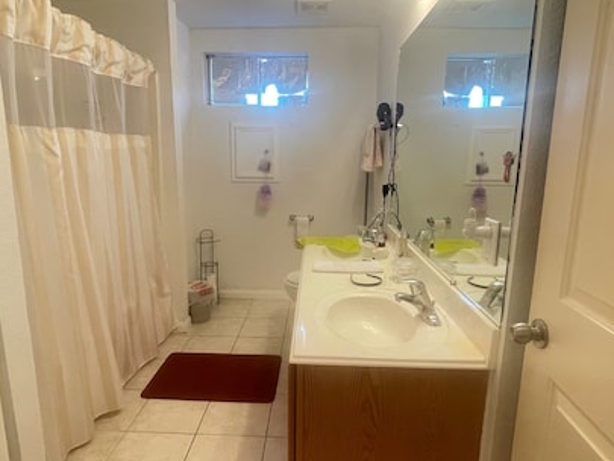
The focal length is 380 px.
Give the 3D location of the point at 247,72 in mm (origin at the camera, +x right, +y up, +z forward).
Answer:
(-487, 1300, 3110)

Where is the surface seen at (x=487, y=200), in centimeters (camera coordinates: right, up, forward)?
(59, 10, 126)

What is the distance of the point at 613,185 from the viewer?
0.67m

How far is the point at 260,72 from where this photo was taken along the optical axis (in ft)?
10.2

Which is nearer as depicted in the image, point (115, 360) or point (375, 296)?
point (375, 296)

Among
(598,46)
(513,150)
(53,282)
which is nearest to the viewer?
(598,46)

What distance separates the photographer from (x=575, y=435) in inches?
30.3

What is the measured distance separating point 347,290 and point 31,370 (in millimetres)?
1203

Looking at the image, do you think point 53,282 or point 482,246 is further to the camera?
point 53,282

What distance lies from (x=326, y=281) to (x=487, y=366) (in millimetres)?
801

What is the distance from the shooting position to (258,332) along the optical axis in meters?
2.88

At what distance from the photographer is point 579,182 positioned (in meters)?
0.76

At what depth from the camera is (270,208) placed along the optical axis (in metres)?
3.27

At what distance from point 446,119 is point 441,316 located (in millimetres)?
820

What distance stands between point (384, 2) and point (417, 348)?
7.35 ft

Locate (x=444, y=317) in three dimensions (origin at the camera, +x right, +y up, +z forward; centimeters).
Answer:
(49, -31, 137)

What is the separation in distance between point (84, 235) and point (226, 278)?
179cm

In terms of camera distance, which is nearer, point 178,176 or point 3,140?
point 3,140

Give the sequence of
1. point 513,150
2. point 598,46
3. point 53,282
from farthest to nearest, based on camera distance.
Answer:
point 53,282
point 513,150
point 598,46

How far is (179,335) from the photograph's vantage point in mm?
2796

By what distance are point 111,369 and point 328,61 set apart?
2.58 metres

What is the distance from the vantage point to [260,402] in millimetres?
2063

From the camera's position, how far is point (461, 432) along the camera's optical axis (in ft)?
3.63
